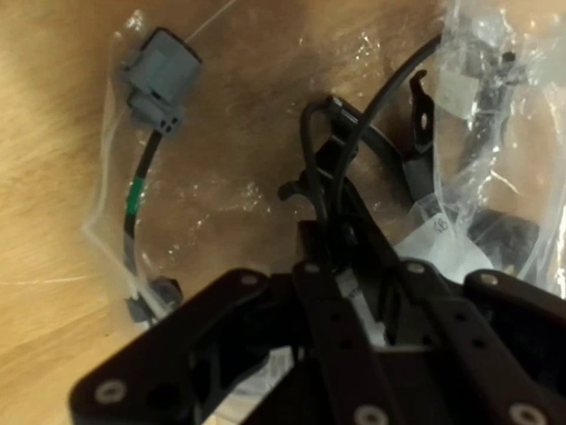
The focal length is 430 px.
The camera is separated from the spot at (230,254) by 21.3 centimetres.
The camera is separated from the spot at (502,32) by 19.3 centimetres.
The camera is separated from the spot at (92,49) by 16.0 centimetres.
The camera is separated from the spot at (259,34) by 17.4 centimetres.
The camera is separated from the spot at (86,68) by 16.2 centimetres.
The camera is separated from the spot at (108,62) by 16.3 centimetres.
